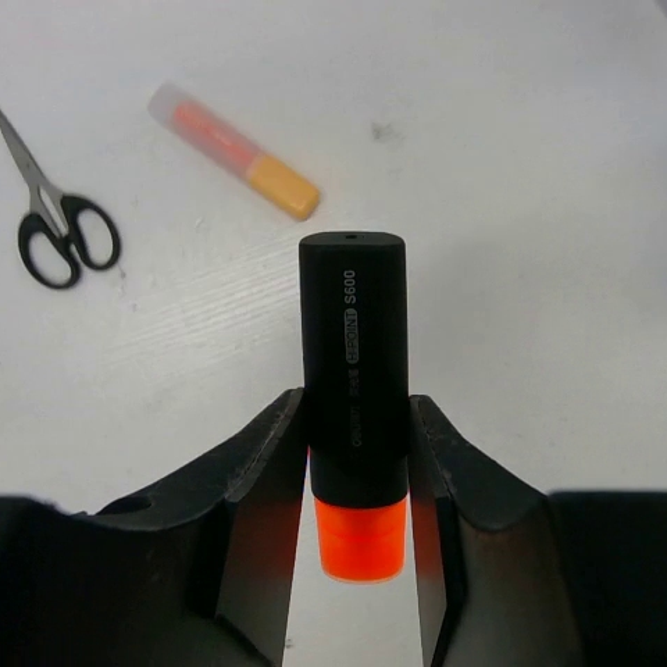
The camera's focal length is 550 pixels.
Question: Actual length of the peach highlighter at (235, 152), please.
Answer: 12.5 centimeters.

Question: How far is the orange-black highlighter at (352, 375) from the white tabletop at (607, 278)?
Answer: 31.0 centimeters.

